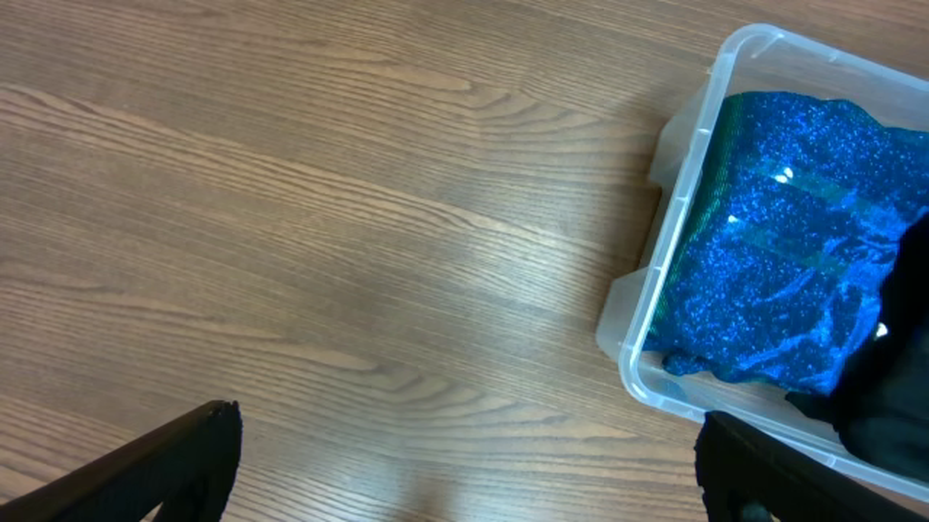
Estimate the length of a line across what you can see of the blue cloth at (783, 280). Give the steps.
True size ≈ 20.5 cm
Opposite edges: (751, 378), (843, 100)
Apparent size = √((843 − 751)² + (378 − 100)²) = 293 px
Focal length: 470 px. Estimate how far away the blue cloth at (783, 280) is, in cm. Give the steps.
Distance = focal length × true size ÷ apparent size = 470 × 20.5 ÷ 293 = 32.9 cm
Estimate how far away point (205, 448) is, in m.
0.08
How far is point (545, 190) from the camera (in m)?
0.46
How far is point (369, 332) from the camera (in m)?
0.45
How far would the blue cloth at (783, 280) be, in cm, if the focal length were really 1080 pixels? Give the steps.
Distance = focal length × true size ÷ apparent size = 1080 × 20.5 ÷ 293 = 75.6 cm
